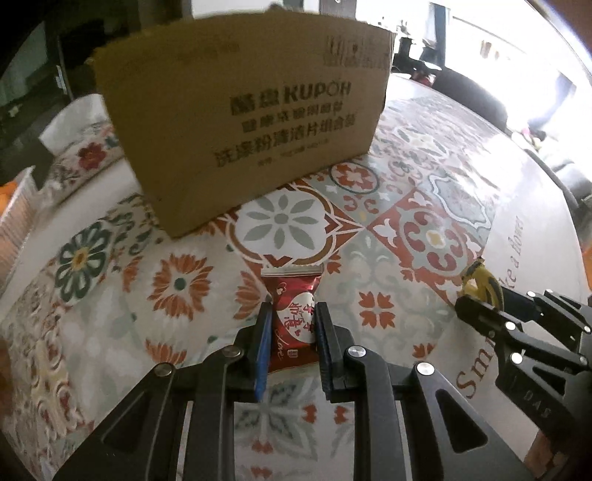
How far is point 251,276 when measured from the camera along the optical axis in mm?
152

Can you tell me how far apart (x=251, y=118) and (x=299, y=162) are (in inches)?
2.72

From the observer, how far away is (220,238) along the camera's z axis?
0.169 meters

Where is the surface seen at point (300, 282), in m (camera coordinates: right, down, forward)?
(0.004, 0.016, 0.121)

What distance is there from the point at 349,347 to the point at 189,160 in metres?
0.135

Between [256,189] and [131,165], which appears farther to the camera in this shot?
[256,189]

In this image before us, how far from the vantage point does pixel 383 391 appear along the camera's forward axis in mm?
54

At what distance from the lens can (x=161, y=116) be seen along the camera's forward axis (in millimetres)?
92

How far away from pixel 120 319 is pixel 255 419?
0.118m

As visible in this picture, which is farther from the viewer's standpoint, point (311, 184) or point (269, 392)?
point (311, 184)

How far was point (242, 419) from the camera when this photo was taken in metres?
0.101

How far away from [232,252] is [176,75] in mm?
124

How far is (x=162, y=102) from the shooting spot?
0.086 metres

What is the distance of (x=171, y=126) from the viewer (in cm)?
10.0

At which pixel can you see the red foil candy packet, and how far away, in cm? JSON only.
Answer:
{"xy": [294, 311], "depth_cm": 10.8}

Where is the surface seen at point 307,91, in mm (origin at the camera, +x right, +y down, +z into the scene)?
(10, -114, 133)

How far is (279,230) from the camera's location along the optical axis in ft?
0.572

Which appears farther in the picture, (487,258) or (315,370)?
(487,258)

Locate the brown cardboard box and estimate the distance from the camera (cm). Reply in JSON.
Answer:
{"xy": [244, 118], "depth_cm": 12.5}
